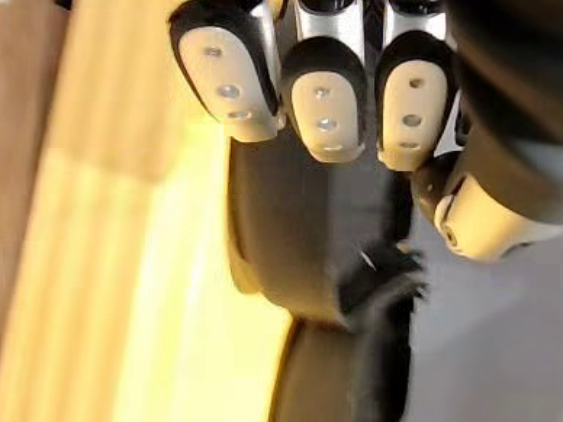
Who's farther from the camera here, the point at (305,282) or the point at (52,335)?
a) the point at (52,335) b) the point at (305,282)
b)

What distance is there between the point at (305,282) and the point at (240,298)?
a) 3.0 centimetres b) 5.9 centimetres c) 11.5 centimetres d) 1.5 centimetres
a)

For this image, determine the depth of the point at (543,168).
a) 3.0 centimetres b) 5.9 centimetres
b)

